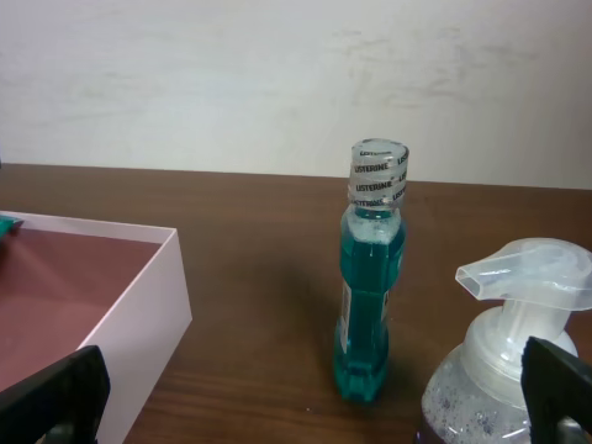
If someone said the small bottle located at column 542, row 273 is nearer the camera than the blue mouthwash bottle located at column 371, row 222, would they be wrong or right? right
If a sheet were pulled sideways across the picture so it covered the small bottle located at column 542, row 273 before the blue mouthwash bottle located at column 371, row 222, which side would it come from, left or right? right
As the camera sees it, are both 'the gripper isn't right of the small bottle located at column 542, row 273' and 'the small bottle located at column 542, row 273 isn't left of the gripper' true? yes
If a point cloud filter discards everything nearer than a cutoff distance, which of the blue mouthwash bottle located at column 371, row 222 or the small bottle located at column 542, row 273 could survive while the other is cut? the blue mouthwash bottle
